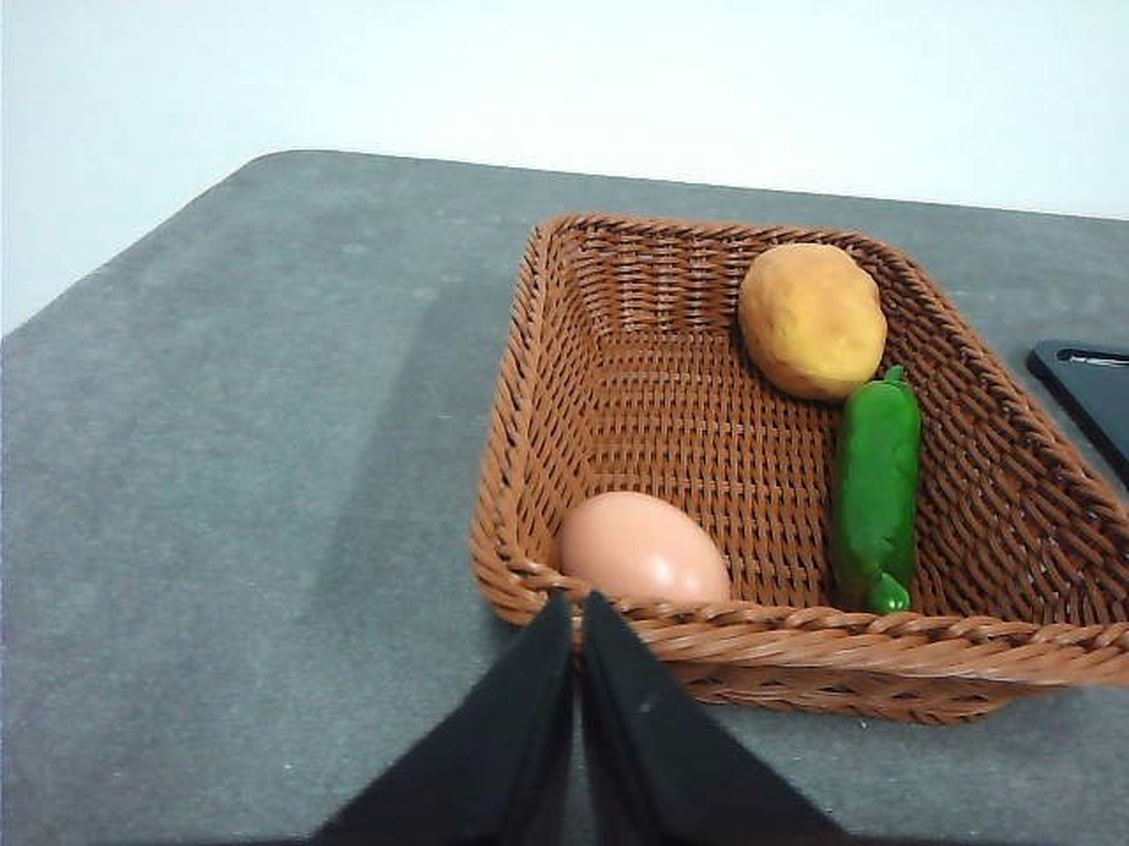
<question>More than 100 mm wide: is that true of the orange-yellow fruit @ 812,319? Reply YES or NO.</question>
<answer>NO</answer>
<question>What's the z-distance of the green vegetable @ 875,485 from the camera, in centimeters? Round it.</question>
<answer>29 cm</answer>
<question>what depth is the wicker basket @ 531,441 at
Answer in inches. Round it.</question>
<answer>10 in</answer>
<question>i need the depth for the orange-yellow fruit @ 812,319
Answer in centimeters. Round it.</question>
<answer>35 cm</answer>
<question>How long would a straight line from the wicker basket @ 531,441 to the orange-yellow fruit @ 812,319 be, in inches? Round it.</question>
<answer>6 in</answer>
